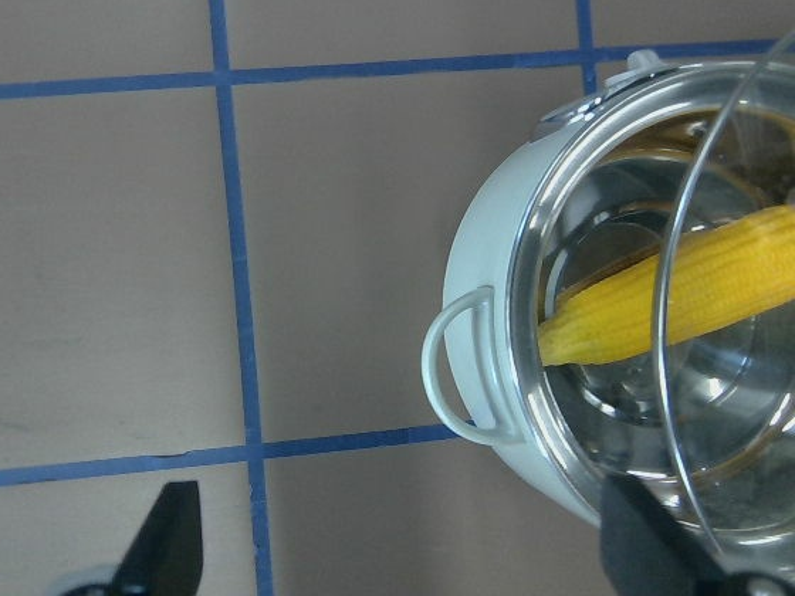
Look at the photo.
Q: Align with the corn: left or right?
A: right
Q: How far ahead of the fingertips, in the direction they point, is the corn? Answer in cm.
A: 19
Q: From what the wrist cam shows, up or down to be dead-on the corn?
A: up
